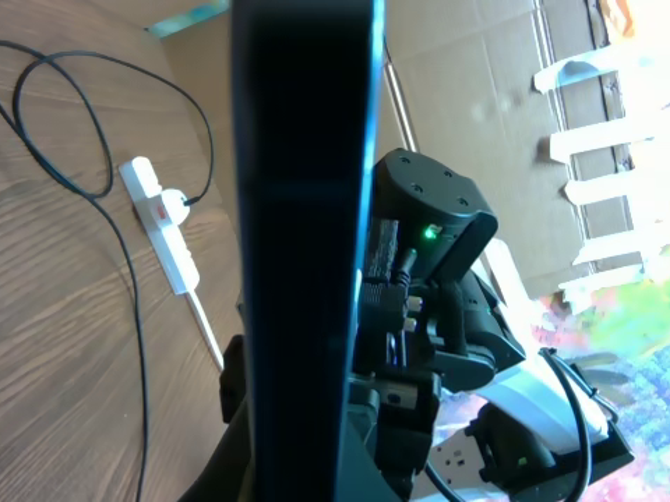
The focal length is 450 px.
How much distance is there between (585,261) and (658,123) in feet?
1.030

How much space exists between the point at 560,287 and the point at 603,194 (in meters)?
0.225

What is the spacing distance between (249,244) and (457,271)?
240 mm

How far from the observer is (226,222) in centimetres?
100.0

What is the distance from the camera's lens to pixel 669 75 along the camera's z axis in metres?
0.956

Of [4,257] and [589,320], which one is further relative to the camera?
[589,320]

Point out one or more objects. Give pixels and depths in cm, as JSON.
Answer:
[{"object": "dark bar", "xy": [304, 209], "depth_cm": 4.6}]

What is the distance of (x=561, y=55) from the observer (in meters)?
0.944

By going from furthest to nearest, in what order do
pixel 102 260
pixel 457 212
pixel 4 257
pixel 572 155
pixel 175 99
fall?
1. pixel 572 155
2. pixel 175 99
3. pixel 102 260
4. pixel 4 257
5. pixel 457 212

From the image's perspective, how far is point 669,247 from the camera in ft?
3.450

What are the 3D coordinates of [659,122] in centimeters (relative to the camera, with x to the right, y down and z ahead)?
(66.3, -26.5, 97.9)

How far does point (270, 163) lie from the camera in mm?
43

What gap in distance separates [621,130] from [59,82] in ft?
3.399

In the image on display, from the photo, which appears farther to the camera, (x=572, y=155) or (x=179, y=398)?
(x=572, y=155)

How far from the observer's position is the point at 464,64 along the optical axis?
94.9 cm

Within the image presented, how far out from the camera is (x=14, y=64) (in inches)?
17.93

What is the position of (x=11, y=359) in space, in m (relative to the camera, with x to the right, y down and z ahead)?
(-0.264, 0.088, 0.347)

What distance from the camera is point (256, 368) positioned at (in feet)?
0.178
